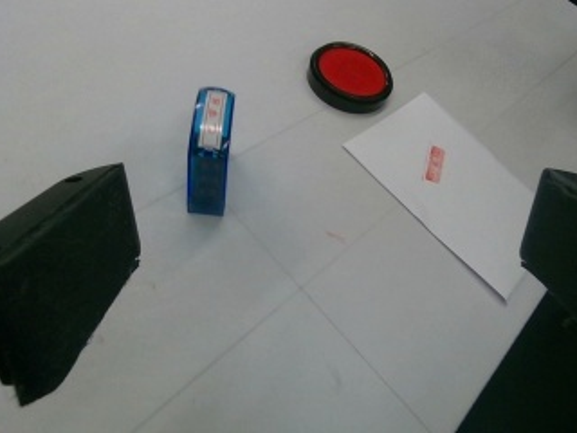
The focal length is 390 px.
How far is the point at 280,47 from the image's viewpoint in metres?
0.321

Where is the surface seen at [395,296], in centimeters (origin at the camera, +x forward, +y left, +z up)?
(22.8, -6.3, -4.7)

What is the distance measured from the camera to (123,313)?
0.631 feet

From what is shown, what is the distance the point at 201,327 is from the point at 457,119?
0.262 m

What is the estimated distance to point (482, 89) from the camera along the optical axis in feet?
1.161

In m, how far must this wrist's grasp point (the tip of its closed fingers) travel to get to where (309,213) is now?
0.137

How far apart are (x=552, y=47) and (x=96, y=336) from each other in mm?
514

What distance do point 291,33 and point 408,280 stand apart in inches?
9.05

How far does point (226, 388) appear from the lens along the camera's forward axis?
184 millimetres

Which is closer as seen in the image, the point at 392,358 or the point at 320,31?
the point at 392,358

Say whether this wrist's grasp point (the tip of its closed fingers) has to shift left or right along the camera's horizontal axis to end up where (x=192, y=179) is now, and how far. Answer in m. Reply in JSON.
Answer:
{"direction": "left", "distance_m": 0.058}

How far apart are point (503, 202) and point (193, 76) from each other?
246 mm

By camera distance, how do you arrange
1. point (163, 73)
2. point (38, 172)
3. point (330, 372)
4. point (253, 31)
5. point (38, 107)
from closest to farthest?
1. point (330, 372)
2. point (38, 172)
3. point (38, 107)
4. point (163, 73)
5. point (253, 31)

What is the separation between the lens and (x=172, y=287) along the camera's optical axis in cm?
20.4

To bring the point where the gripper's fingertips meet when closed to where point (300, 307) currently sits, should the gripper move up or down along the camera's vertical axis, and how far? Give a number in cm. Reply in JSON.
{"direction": "down", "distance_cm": 5.4}

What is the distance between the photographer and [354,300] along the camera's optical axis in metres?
0.221

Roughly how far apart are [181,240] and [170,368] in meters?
0.067

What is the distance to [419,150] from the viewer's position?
11.57 inches

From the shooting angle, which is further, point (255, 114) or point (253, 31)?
point (253, 31)

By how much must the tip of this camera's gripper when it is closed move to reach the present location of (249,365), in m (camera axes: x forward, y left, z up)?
(0.085, 0.028, -0.077)

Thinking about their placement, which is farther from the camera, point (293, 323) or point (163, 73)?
point (163, 73)

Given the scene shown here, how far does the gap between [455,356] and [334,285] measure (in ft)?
0.258

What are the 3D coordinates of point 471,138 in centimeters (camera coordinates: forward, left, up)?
(31.5, -15.0, 6.4)

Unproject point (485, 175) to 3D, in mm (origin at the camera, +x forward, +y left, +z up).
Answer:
(296, -153, 31)

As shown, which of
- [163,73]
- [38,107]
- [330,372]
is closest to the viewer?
[330,372]

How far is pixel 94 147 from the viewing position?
0.237 metres

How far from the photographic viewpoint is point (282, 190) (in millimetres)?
249
